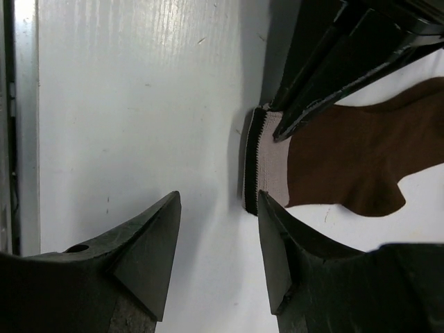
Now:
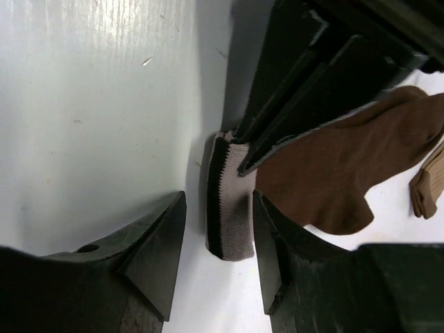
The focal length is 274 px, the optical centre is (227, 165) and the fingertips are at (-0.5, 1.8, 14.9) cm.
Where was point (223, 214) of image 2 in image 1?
[259, 174]
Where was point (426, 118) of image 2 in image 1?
out of view
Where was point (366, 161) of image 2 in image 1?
[398, 148]
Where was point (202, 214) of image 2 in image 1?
[241, 179]
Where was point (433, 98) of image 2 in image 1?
out of view
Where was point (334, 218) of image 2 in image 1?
[364, 200]
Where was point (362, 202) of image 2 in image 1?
[392, 184]
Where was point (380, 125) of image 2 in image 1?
[413, 113]
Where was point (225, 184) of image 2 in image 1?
[262, 147]
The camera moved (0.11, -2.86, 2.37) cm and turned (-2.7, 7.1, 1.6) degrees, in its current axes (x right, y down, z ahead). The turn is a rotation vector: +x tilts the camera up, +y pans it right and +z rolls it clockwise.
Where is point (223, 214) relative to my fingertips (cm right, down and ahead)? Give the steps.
Match in image 1: (259, 174)
Lens distortion: small
Without the rotation = (259, 174) rotated by (2.7, -7.1, -1.6) degrees = (225, 161)
Shift in y = 161 - 214 = -53 px
Pixels from centre = 161 - 165 = -4 px
Depth = (focal length · move down - pixels from centre · move ahead) / shift = (274 · (-2.86) - (-4) · 2.37) / (-53) = (-783.64 - (-9.48)) / (-53) = -774.16 / (-53) = 14.6 cm
Right of the camera = (x - centre x) · depth / focal length = (223 - 227) · 14.6 / 274 = -0.2 cm
Down from the camera = (y - centre y) · depth / focal length = (214 - 165) · 14.6 / 274 = 2.6 cm
Offset = (right, down, depth) - fingertips = (-0.2, 2.6, 14.6) - (-0.5, 1.8, 14.9) = (0.3, 0.8, -0.3) cm
Between the fingers? yes
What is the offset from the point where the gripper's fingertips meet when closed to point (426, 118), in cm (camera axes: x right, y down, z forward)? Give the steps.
Match in image 1: out of view, so can't triangulate
Depth by eye ≈ 25.4 cm
Right of the camera ≈ 18.7 cm
Down from the camera ≈ -4.4 cm
Offset = (right, down, depth) - fingertips = (18.7, -4.4, 25.4) - (-0.5, 1.8, 14.9) = (19.2, -6.2, 10.5) cm
Between the fingers? no
